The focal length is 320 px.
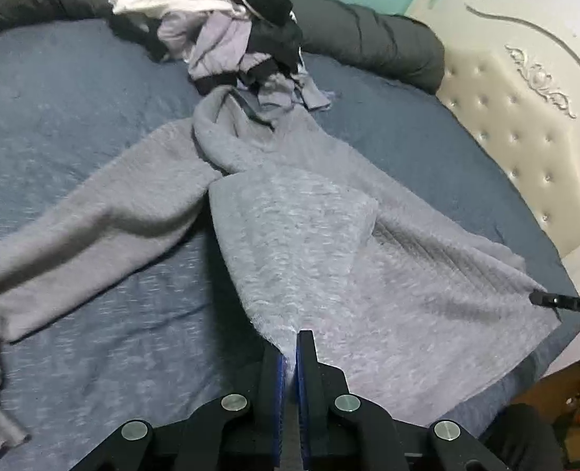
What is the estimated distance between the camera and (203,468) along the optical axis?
55 mm

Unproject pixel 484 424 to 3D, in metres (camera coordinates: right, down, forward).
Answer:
(0.294, 0.280, 0.360)

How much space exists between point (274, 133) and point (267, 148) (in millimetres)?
58

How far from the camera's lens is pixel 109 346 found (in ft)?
0.796

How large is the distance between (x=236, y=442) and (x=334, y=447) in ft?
0.081

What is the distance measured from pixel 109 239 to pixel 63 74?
35.7 centimetres

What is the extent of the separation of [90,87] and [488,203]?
3.076ft

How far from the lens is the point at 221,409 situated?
0.076 meters

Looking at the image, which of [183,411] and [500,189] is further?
[500,189]

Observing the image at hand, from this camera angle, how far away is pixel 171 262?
12.66 inches

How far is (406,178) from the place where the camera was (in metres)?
0.642

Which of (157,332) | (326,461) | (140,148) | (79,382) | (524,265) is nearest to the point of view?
(326,461)

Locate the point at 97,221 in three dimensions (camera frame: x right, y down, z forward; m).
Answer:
(-0.184, -0.015, 0.272)

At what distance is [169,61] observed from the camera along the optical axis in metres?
0.533

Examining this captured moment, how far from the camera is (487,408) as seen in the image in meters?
0.379

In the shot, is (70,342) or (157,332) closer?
(70,342)

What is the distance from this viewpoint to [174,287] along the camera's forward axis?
30.9cm

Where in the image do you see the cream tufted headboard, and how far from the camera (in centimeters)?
(540, 145), 81.9 centimeters
